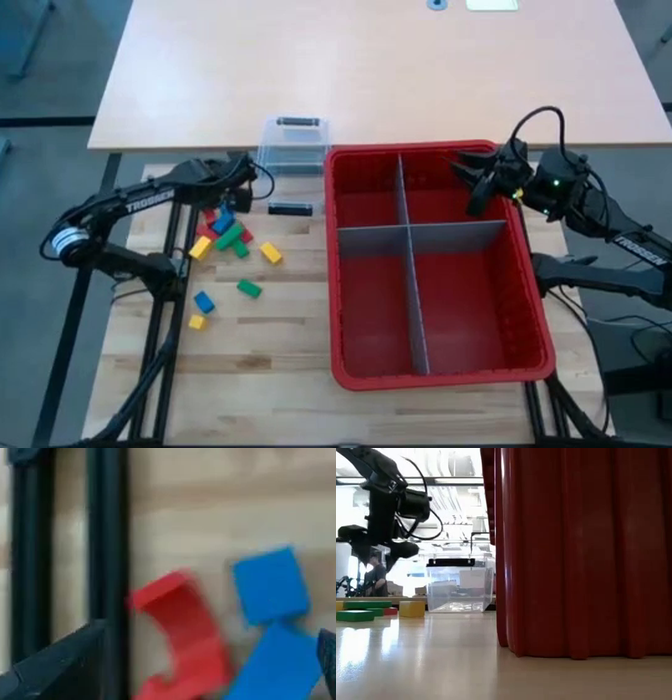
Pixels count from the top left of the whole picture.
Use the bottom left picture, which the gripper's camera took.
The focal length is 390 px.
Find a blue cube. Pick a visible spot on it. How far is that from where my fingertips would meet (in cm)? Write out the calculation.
Where the fingertips would meet: pixel (211, 637), depth ≈ 11.0 cm
Blue cube: pixel (270, 584), depth ≈ 18.7 cm
Forward = object depth − fingertip depth = 18.7 − 11.0 = 7.7 cm
Right of the fingertips ≈ 3.6 cm
Down from the fingertips ≈ -1.2 cm
Distance = √(forward² + right² + down²) = √(7.7² + 3.6² + (-1.2)²) = 8.6 cm
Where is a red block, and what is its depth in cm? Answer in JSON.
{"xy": [178, 620], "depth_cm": 20.7}
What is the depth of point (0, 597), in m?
0.263
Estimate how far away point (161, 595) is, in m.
0.197
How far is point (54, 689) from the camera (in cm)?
6.9
